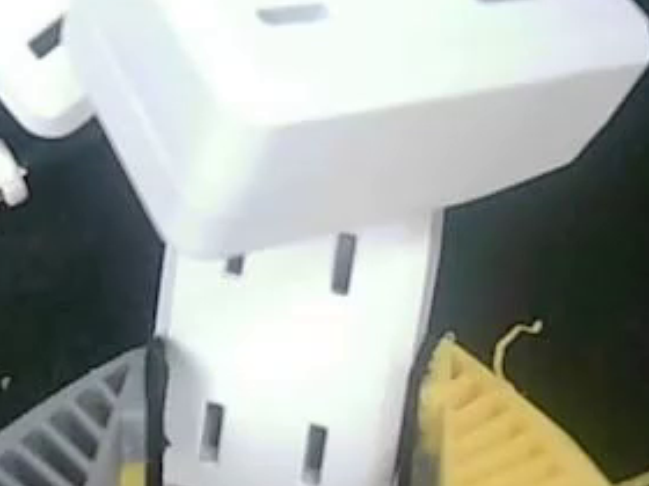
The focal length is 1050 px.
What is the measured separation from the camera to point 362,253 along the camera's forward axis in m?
0.132

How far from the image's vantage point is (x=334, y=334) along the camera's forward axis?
5.27 inches

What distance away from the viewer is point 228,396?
0.136m

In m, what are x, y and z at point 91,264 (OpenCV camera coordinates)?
(-0.038, 0.004, 0.168)

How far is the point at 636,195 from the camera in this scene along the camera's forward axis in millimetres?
165

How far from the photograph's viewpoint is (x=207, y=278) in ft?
0.443

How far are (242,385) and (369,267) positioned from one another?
0.89 inches

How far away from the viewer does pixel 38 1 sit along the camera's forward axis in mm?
129

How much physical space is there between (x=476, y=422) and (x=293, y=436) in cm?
2.7

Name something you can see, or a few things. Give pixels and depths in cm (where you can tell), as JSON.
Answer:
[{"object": "pinched socket", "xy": [288, 415], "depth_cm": 13.5}, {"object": "top socket", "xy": [339, 42]}]

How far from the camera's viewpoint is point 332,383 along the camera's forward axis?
0.441ft

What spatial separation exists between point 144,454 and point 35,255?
5.8 centimetres

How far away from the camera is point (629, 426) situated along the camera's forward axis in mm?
171

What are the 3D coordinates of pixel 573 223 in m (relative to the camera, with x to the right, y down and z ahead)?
(0.038, -0.003, 0.165)

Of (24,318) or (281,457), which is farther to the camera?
(24,318)

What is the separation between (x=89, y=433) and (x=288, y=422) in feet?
0.098
